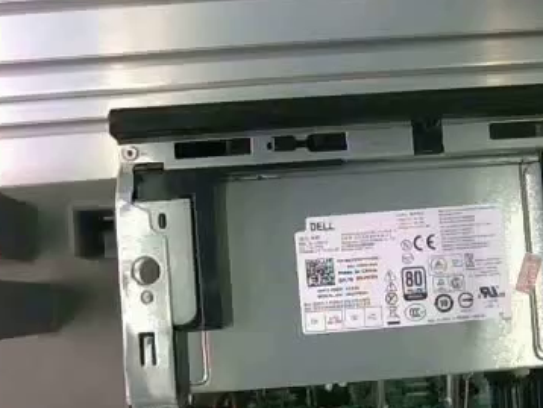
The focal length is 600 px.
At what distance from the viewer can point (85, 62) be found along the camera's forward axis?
0.396m

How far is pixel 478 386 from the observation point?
1.136 ft

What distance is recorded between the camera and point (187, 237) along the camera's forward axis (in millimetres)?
208

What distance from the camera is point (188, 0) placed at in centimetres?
40.1

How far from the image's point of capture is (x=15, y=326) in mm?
303

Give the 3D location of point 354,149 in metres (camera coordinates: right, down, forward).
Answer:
(0.029, -0.019, 0.215)

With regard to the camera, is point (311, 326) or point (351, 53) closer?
point (311, 326)

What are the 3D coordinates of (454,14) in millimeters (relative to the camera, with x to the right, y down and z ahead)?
(119, -122, 399)

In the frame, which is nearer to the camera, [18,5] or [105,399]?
[105,399]

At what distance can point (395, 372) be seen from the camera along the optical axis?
21.3 centimetres

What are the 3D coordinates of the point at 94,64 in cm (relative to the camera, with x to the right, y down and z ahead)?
(-11.2, -8.8, 39.6)

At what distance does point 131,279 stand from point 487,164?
13.5cm

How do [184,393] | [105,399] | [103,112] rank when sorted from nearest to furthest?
1. [184,393]
2. [105,399]
3. [103,112]

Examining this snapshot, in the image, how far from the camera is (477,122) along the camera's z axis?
21.6 centimetres

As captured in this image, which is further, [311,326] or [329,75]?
[329,75]

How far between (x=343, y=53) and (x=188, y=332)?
0.797 feet

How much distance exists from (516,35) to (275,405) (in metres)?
0.281

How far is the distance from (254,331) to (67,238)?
0.651ft

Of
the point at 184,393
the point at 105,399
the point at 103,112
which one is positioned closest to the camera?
the point at 184,393

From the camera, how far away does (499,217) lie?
220 millimetres

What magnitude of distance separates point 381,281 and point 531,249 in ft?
0.187

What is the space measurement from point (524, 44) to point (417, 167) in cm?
22.5

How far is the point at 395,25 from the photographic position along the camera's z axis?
1.307 feet
